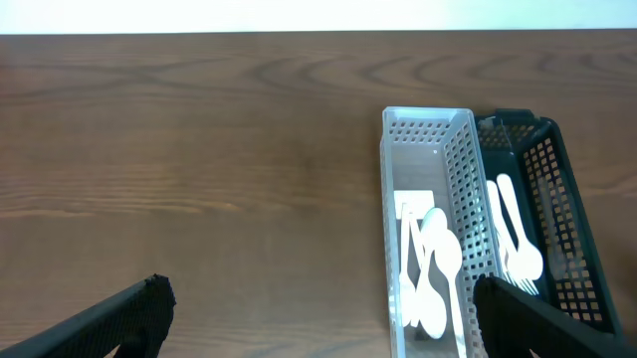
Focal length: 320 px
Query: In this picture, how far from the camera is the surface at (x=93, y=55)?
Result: 57.9 centimeters
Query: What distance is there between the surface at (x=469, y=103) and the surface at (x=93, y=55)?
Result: 67.8 centimeters
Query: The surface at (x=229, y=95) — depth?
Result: 55.4 centimeters
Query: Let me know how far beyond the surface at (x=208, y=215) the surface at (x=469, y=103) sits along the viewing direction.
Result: 8.6 centimeters
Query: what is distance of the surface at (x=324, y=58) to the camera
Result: 59.1 centimeters
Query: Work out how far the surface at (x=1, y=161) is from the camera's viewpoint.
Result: 49.8 centimeters
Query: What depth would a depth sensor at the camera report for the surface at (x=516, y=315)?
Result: 7.6 centimeters
